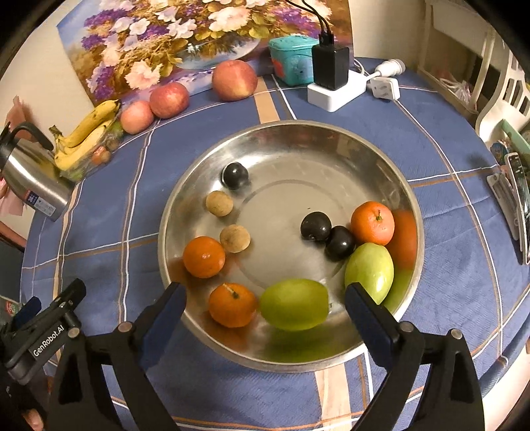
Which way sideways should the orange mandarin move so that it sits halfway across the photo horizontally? left
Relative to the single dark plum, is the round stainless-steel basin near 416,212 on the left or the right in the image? right
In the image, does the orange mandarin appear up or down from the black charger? down
